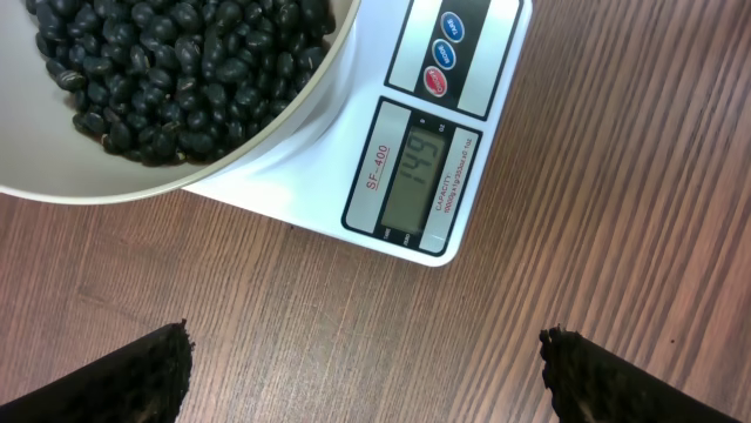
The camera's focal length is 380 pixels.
For grasp planning: is the width of the display more than 0.05 m? no
i want the display @ (413, 189) where the scale @ (369, 180) is. how far left/right, up/down and forward/back in camera terms? left by 0.022 m, up by 0.004 m, back by 0.003 m
